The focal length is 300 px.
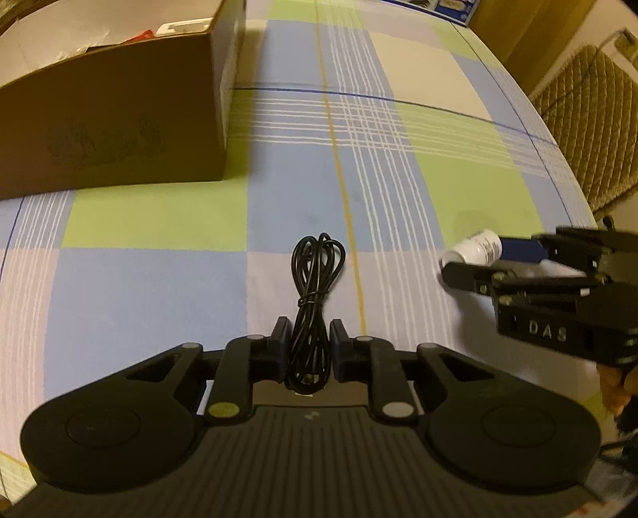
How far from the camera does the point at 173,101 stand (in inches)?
5.25

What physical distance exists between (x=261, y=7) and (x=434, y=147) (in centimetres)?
34.7

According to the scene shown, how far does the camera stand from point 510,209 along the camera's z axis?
248 mm

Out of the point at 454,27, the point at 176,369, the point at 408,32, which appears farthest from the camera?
the point at 454,27

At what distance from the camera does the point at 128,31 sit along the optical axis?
24.6 centimetres

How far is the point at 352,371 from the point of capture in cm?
9.7

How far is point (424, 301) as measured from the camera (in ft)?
0.64

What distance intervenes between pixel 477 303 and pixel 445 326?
37mm

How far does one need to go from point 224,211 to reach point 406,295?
0.14 metres

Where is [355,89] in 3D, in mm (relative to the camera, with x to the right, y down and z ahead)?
(45, -172, 277)

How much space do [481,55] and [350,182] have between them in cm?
46.6

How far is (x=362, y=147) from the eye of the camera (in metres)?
0.24

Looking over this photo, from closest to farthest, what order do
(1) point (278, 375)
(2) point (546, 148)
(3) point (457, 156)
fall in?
(1) point (278, 375), (3) point (457, 156), (2) point (546, 148)

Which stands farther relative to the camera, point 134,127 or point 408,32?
point 408,32

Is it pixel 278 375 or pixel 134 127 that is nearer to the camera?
pixel 278 375

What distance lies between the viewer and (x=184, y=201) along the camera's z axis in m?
0.20

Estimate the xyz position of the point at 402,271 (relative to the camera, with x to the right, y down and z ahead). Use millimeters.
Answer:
(63, 13, 201)

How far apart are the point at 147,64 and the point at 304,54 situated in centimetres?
24.2

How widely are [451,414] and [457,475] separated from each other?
17 millimetres

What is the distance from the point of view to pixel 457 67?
0.35 metres

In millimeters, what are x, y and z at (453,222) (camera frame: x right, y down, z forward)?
(118, -25, 227)

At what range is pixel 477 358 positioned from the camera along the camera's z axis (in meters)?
0.18

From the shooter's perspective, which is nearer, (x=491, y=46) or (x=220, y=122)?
(x=220, y=122)
